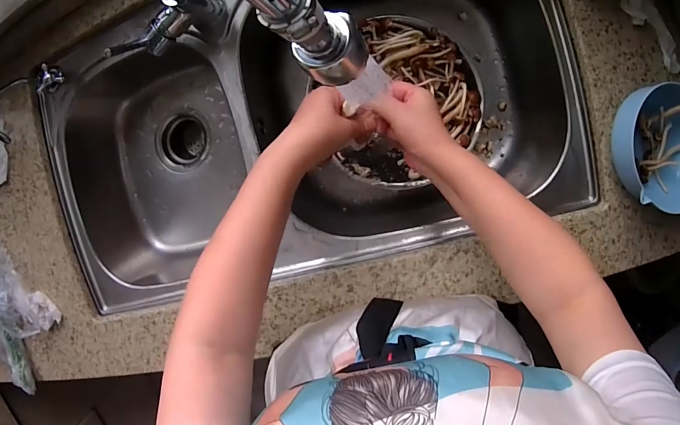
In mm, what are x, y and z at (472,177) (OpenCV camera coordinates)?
(128, -35, 374)

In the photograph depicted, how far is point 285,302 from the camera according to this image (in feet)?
1.680

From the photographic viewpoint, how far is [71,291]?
0.533 m

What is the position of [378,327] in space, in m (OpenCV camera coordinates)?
(0.037, 0.111, 0.375)

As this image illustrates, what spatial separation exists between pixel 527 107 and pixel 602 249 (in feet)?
0.932

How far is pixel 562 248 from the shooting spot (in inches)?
13.00

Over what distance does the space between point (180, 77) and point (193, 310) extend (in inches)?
18.80

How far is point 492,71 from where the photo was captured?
62.6 centimetres

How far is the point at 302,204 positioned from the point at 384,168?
160mm

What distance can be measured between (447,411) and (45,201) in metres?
0.627

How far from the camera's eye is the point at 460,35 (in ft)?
2.068

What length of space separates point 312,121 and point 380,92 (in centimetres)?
10.0

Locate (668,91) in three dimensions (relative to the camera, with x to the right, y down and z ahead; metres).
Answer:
(0.431, -0.172, 0.378)

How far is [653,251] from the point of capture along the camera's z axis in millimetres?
462

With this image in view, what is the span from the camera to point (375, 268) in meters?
0.494

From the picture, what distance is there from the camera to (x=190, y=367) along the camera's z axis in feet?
0.943

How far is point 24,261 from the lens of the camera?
0.537 meters
